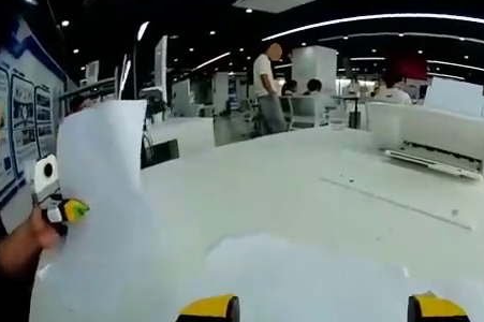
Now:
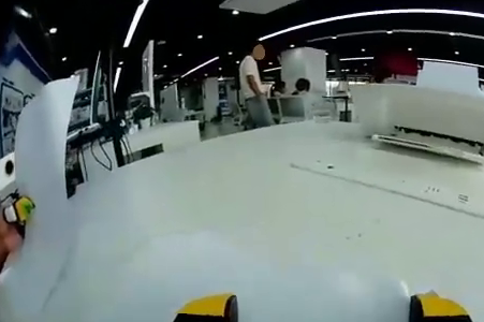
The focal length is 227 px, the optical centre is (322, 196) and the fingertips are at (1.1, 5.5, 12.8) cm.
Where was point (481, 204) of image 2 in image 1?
[476, 217]
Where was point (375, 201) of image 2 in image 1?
[381, 212]
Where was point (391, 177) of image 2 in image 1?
[397, 190]
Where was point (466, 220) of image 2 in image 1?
[461, 232]
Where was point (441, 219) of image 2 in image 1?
[440, 231]
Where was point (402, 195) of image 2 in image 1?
[407, 208]
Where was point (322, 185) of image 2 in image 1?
[333, 195]
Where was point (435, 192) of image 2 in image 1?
[436, 205]
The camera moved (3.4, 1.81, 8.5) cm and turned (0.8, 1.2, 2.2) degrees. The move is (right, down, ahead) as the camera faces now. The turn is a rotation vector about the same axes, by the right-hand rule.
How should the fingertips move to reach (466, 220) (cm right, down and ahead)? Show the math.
Match in image 1: (461, 232)
Lens distortion: too large to triangulate
Estimated depth ≈ 19.8 cm
Right of the camera ≈ 14.8 cm
Down from the camera ≈ 2.5 cm
Offset = (right, down, depth) - fingertips = (14.8, 2.5, 19.8) - (1.1, 5.5, 12.8) = (13.7, -3.0, 7.0) cm
Would closing now pinch that exact spot? no
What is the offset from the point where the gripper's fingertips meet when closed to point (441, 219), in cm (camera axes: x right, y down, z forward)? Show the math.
Match in image 1: (440, 231)
Lens distortion: too large to triangulate
Estimated depth ≈ 20.3 cm
Right of the camera ≈ 11.9 cm
Down from the camera ≈ 2.3 cm
Offset = (right, down, depth) - fingertips = (11.9, 2.3, 20.3) - (1.1, 5.5, 12.8) = (10.8, -3.2, 7.5) cm
Would closing now pinch that exact spot? no
